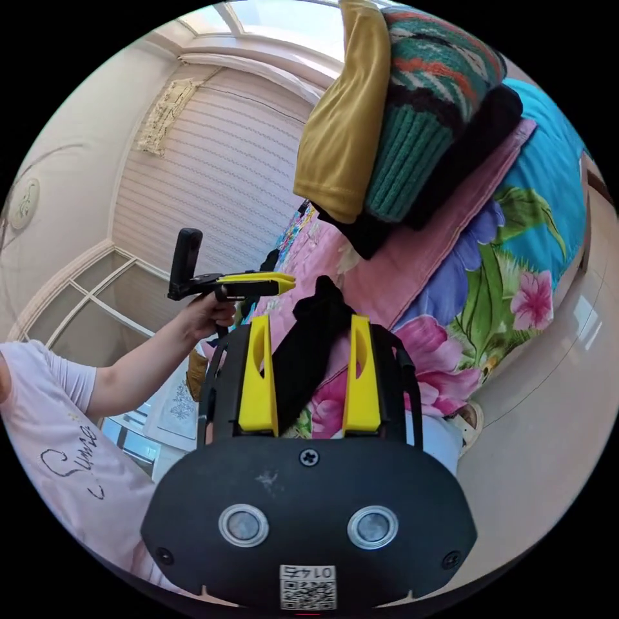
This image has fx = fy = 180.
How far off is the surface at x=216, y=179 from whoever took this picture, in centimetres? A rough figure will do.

~113 cm.

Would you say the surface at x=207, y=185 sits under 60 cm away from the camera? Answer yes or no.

No.

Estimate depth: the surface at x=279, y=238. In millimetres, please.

~1509 mm.

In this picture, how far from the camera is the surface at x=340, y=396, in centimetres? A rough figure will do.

~20 cm.

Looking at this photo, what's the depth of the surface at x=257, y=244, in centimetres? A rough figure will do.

~169 cm.

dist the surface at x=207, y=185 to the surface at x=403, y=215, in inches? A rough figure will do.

~69 in.

